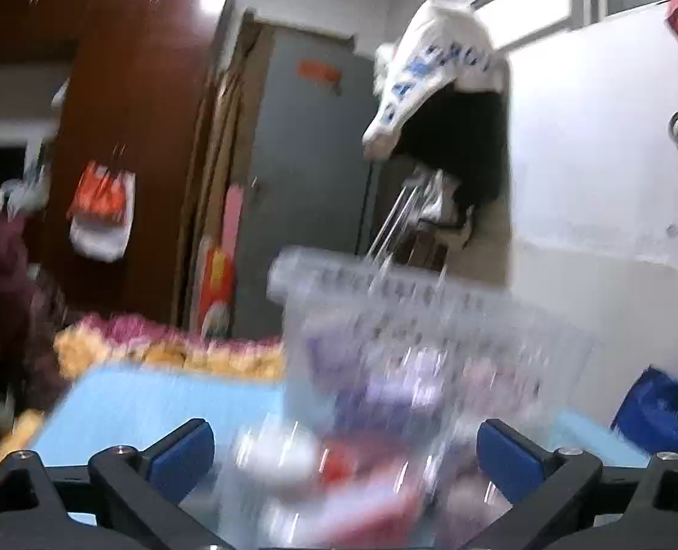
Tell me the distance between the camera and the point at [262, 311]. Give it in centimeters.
278 centimeters
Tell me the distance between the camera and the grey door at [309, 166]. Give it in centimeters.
274 centimeters
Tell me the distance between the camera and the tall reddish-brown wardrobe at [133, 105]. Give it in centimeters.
211 centimeters
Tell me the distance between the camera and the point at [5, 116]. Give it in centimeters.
230 centimeters
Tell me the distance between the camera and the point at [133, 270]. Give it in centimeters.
224 centimeters
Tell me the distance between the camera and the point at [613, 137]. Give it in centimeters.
95 centimeters
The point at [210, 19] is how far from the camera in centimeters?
213 centimeters
